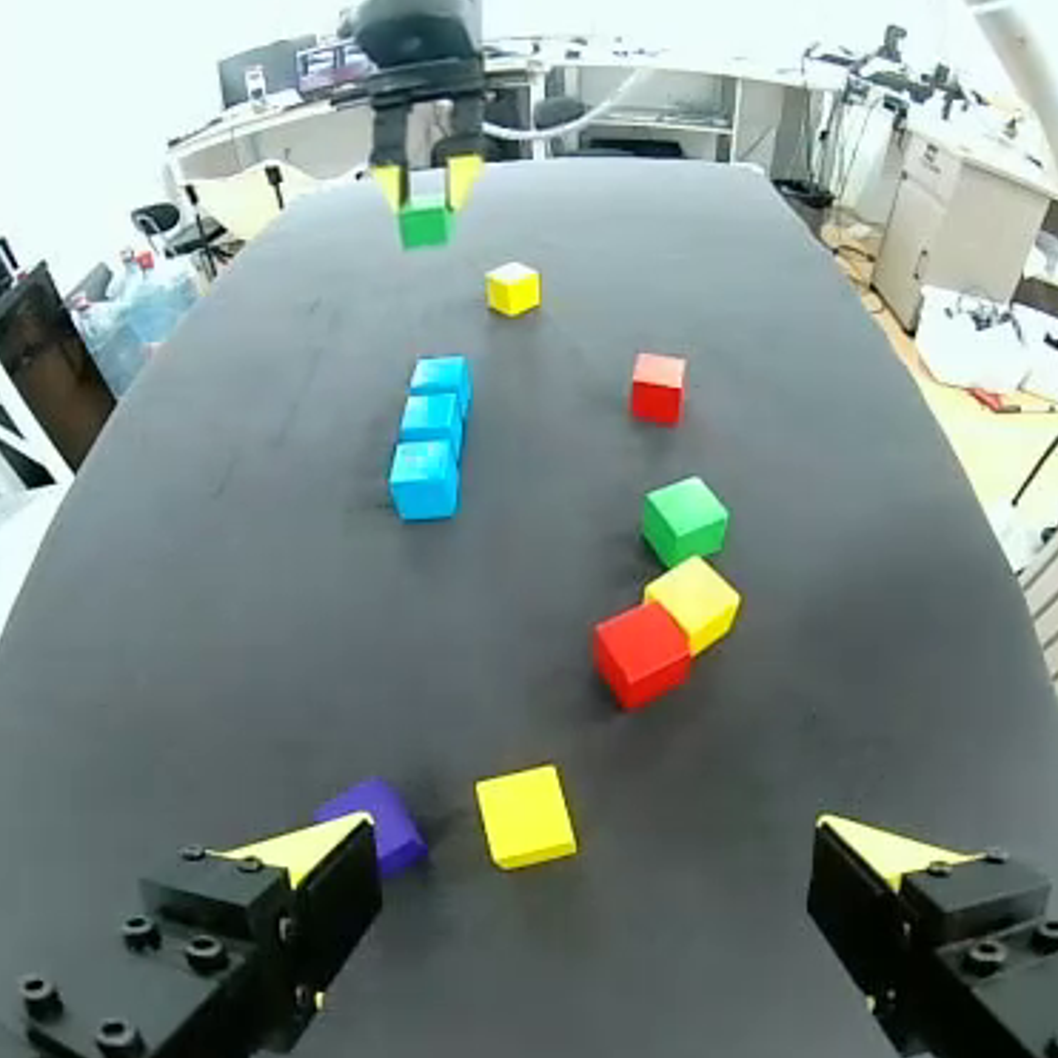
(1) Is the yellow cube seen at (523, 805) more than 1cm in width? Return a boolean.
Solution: true
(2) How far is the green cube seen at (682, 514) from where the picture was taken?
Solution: about 282mm
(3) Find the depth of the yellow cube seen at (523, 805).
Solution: about 211mm
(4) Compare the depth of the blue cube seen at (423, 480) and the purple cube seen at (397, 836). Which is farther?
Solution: the blue cube
